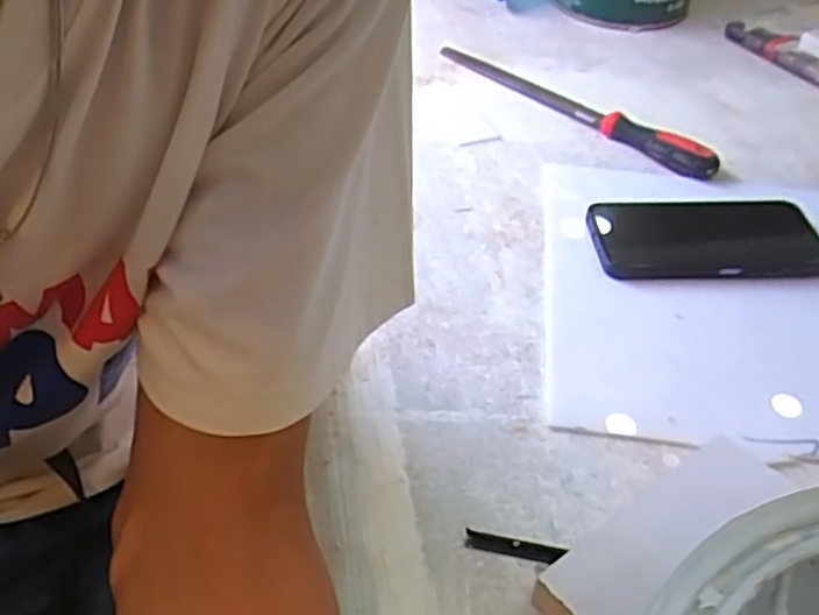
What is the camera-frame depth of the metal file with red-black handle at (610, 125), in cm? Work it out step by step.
Edge pixels: (441, 54), (719, 162)
Actual span across the view ≈ 28.8 cm
Apparent span = √((719 − 441)² + (162 − 54)²) = 298 px
Focal length ≈ 760 px
Depth = focal length × actual span / apparent span = 760 × 28.8 / 298 = 73.4 cm
